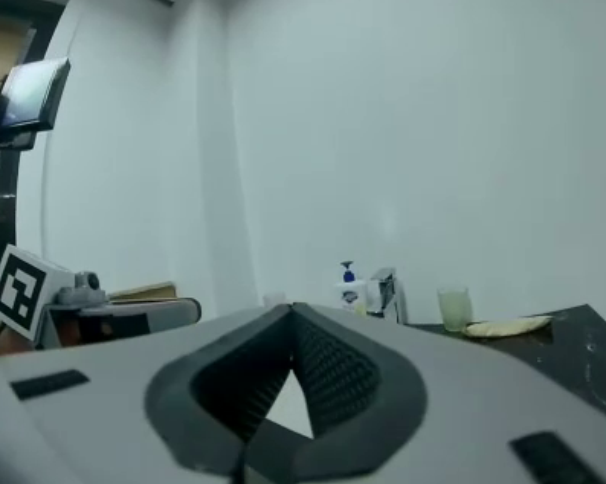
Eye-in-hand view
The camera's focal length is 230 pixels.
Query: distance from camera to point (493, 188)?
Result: about 0.486 m
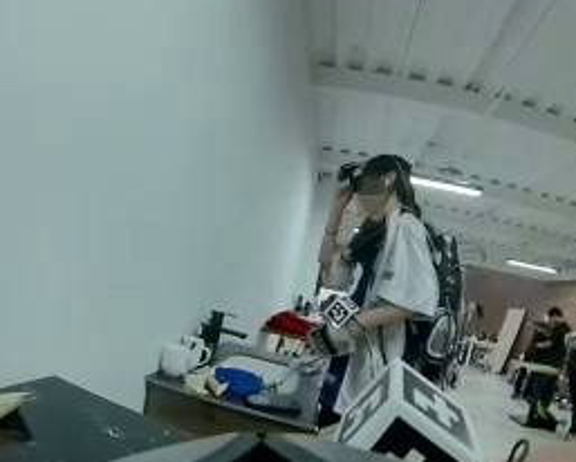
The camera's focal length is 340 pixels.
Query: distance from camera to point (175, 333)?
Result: about 0.973 m
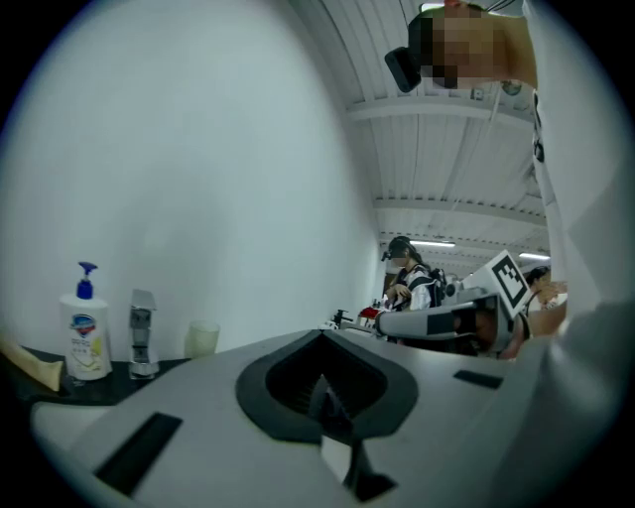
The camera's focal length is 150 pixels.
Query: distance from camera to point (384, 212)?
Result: about 3.349 m
